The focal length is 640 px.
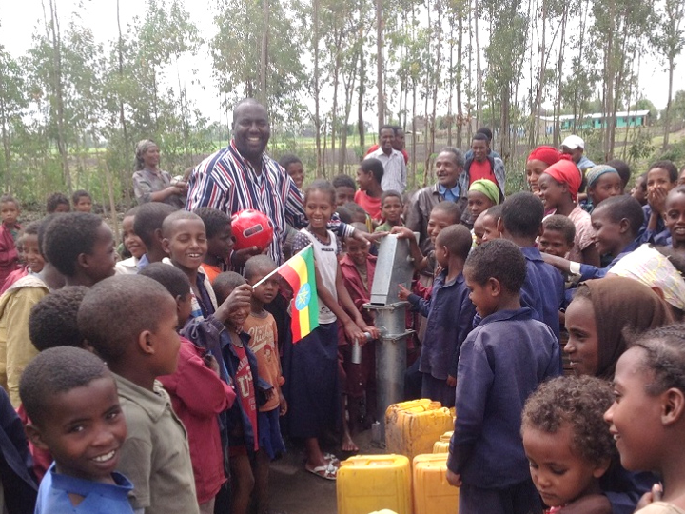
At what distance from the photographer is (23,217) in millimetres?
16361

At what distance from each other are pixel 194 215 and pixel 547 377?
6.05 feet

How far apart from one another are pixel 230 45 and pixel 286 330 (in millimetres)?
13190

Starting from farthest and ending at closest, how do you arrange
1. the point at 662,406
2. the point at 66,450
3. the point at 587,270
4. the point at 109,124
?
1. the point at 109,124
2. the point at 587,270
3. the point at 66,450
4. the point at 662,406

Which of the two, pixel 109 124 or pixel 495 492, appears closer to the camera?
pixel 495 492

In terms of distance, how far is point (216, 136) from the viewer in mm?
20542

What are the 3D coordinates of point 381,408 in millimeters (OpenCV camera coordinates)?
(268, 1031, 4349)

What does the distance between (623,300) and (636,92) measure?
20.7m

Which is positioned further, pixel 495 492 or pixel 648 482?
pixel 495 492

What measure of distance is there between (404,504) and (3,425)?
1989mm

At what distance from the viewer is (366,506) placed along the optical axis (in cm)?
324

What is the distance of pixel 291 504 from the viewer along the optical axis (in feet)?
12.9

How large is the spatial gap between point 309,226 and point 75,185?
15730 millimetres

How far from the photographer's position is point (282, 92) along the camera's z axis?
17.1 m

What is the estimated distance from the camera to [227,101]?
17339 mm

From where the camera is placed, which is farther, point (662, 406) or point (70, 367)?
point (70, 367)

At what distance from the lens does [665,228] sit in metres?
4.48

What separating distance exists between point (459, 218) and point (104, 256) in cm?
268

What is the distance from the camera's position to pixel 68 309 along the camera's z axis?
88.6 inches

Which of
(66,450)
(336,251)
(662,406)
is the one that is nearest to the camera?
(662,406)

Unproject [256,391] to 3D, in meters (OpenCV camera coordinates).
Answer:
(-0.48, 0.76, 3.59)

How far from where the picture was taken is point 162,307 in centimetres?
211

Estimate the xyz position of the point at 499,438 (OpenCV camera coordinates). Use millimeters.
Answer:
(616, 714, 2531)
